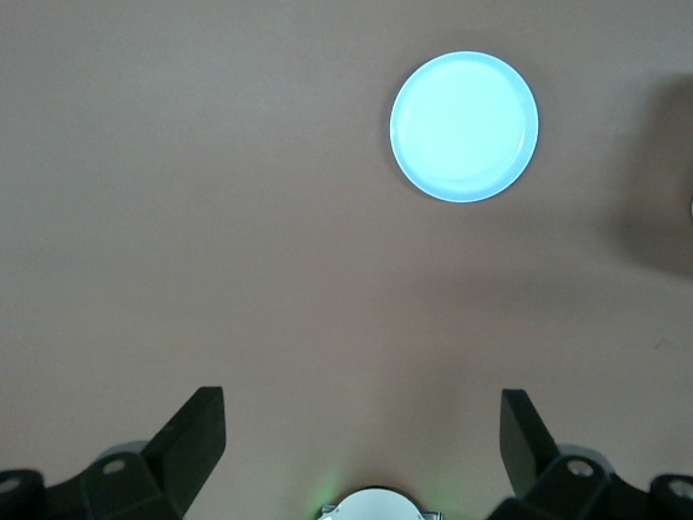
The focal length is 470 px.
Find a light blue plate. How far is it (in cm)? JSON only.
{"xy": [464, 118], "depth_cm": 59.8}
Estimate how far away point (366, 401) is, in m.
0.692
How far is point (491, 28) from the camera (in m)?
0.581
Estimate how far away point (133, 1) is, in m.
0.587
